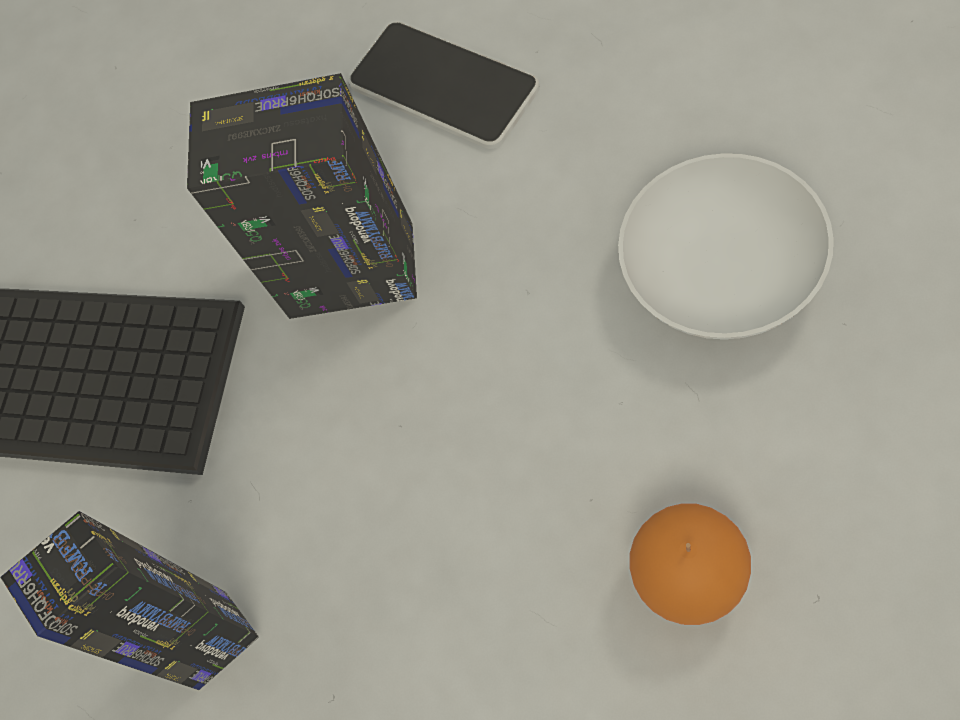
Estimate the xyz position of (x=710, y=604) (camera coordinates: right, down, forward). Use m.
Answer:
(0.129, 0.137, 0.629)

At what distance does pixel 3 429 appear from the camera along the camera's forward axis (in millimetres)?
805

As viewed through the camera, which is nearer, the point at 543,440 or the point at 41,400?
the point at 543,440

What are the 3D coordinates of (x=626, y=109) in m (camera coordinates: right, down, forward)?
(0.109, -0.186, 0.835)

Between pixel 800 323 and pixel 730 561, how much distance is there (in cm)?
19.0

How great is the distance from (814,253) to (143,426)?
0.472 m

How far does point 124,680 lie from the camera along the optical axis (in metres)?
0.730

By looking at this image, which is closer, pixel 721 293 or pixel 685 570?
pixel 685 570

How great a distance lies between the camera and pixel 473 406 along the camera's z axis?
76.1 centimetres

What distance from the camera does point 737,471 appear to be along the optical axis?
708 millimetres

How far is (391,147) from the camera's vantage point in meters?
0.861

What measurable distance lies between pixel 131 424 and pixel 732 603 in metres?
0.427

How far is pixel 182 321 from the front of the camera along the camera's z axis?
0.813 metres

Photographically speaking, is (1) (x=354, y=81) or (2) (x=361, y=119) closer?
(2) (x=361, y=119)

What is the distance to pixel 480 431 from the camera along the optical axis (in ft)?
2.469

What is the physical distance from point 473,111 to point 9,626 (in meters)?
0.492

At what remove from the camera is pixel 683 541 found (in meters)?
0.632
